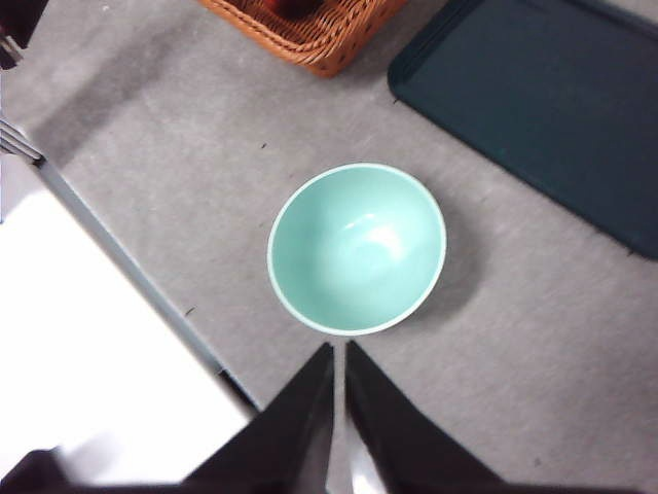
<question>Does the empty green bowl at <357, 248> measure less than 80 millimeters from side to side?
1) No 2) Yes</question>
<answer>1)</answer>
<question>Estimate the distance between the camera and the dark tray at <545, 103>.
1) 364 millimeters 2) 251 millimeters</question>
<answer>1)</answer>
<question>Let me check the distance from the dark tray at <545, 103> to the empty green bowl at <357, 248>.
1) 301 millimeters 2) 186 millimeters 3) 487 millimeters</question>
<answer>2)</answer>
